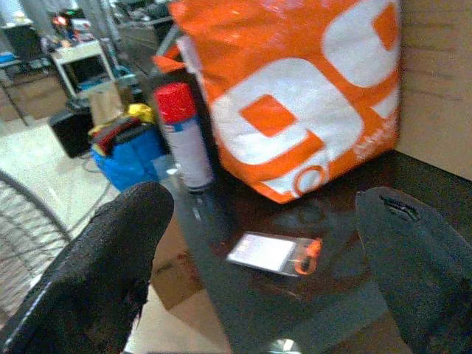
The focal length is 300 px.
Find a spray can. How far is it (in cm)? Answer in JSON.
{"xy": [174, 99], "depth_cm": 46.4}
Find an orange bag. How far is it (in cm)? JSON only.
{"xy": [297, 75], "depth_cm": 38.3}
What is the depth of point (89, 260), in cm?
6.2
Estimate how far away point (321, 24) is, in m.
0.360
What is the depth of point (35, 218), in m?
0.299
